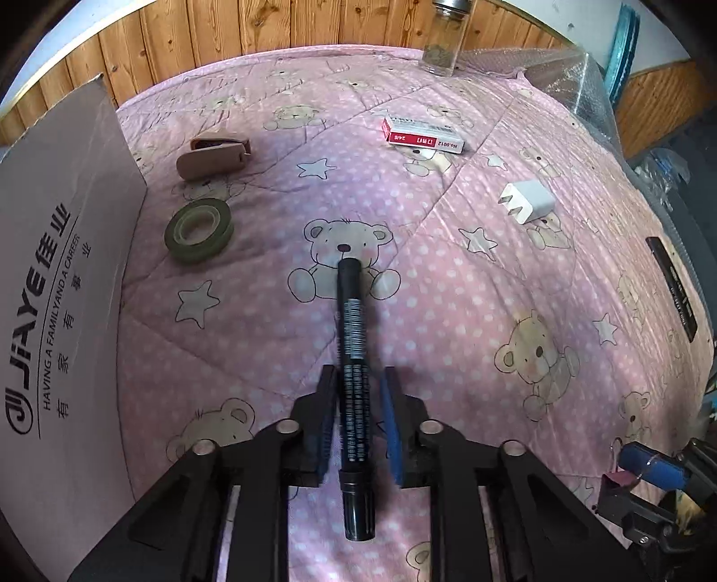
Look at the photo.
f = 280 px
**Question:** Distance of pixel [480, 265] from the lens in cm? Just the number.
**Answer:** 15.9

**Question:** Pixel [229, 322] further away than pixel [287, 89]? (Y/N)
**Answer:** N

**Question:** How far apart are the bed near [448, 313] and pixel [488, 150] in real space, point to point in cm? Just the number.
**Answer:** 20.3

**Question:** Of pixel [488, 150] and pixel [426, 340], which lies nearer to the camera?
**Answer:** pixel [426, 340]

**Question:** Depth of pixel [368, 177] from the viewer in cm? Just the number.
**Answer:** 18.5

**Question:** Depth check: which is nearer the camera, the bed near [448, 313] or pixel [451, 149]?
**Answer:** bed near [448, 313]

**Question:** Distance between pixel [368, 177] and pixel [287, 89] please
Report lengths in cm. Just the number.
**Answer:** 21.9

